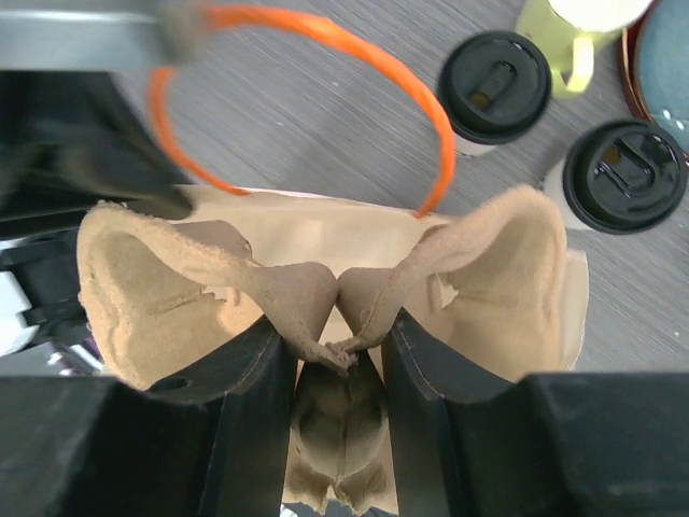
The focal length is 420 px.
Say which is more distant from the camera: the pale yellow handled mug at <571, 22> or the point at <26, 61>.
The pale yellow handled mug at <571, 22>
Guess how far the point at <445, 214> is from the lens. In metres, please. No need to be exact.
~0.43m
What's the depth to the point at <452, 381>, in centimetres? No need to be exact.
~8cm
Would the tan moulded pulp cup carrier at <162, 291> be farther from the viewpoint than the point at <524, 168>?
No
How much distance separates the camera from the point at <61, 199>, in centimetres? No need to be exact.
~15cm
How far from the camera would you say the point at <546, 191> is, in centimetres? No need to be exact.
~39cm
